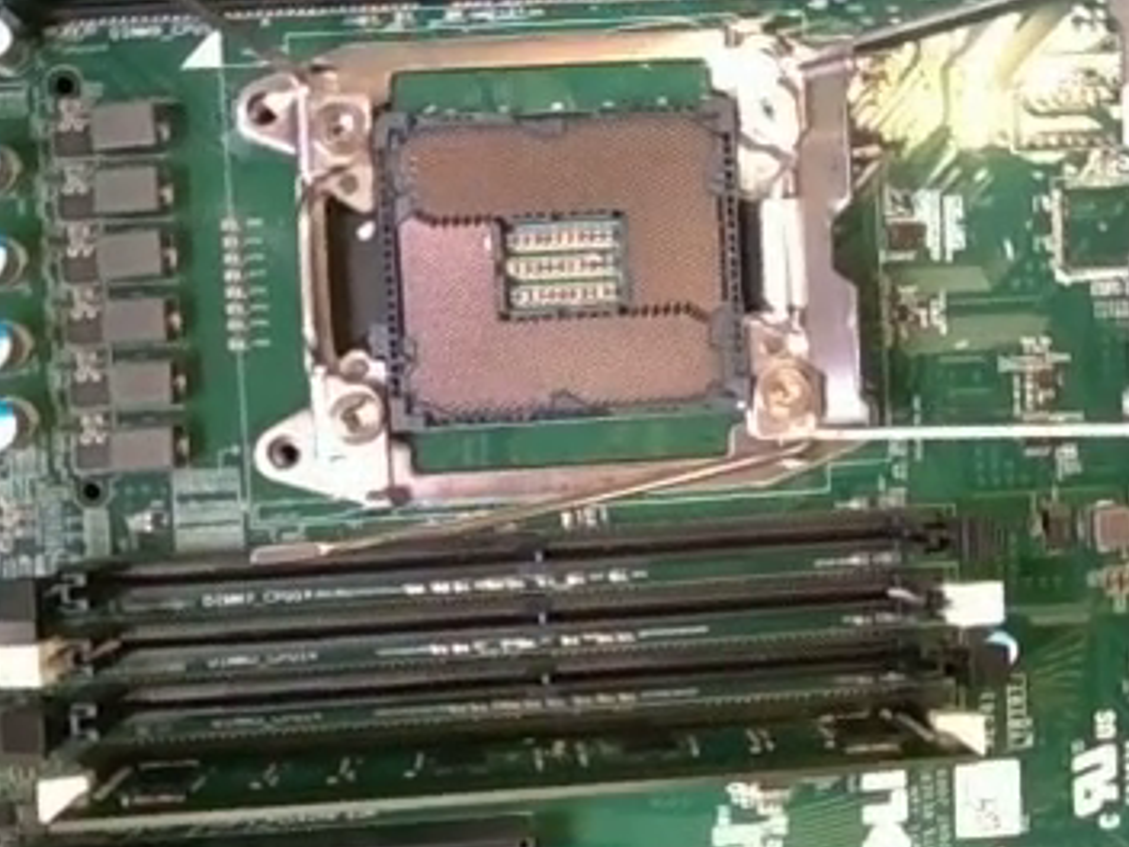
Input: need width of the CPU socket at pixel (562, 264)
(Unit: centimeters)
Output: Width-wise, the CPU socket at pixel (562, 264) comes in at 8.5 cm.
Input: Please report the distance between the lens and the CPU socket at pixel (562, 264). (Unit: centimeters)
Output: The depth of the CPU socket at pixel (562, 264) is 20.9 cm.
